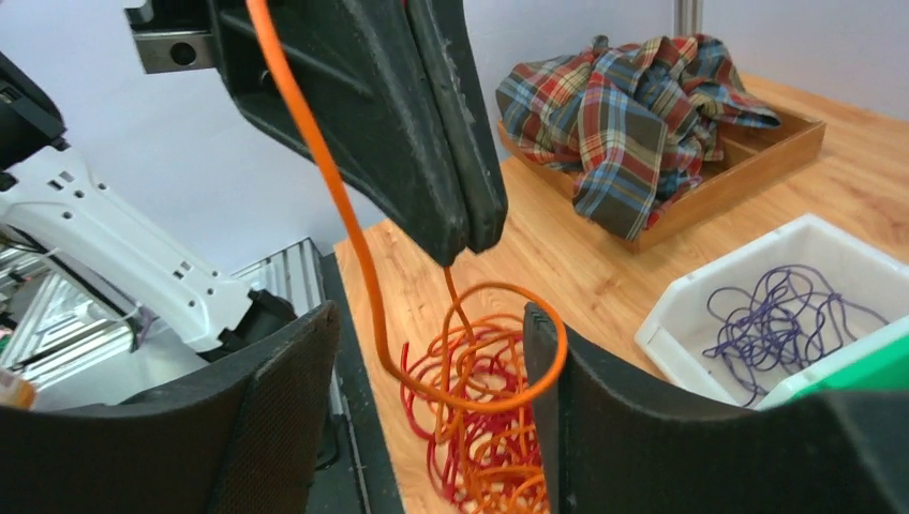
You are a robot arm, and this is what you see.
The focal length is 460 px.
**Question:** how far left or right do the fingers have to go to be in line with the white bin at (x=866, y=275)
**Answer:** 33.8 cm to the right

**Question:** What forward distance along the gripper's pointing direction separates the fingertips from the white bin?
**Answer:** 14.2 cm

